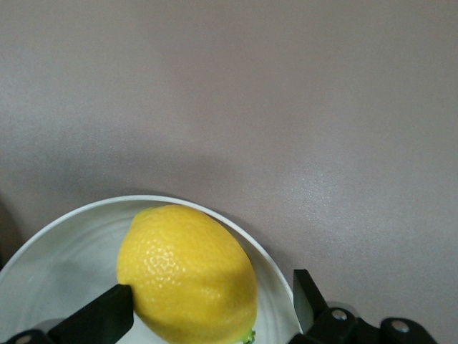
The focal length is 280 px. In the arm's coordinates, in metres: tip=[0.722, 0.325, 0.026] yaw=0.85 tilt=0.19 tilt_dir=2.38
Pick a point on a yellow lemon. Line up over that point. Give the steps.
Yellow lemon: at (187, 272)
Where the gripper would land: (212, 274)
Gap right in the picture ~ -0.011 m
Gap up in the picture ~ 0.009 m
Picture right, in the arm's axes = (cos(yaw), sin(yaw)) = (cos(0.85), sin(0.85)) = (0.660, 0.751)
Picture up, in the arm's axes = (-sin(yaw), cos(yaw)) = (-0.751, 0.660)
Move = gap right * picture right + gap up * picture up = -0.011 * (0.660, 0.751) + 0.009 * (-0.751, 0.660) = (-0.014, -0.002) m
Goal = tip + move = (0.722, 0.325) + (-0.014, -0.002) = (0.708, 0.323) m
Length of the move = sqrt((-0.014)**2 + (-0.002)**2) = 0.014 m
Lined up to begin with (within 0.02 m)? 0.014 < 0.02, so yes
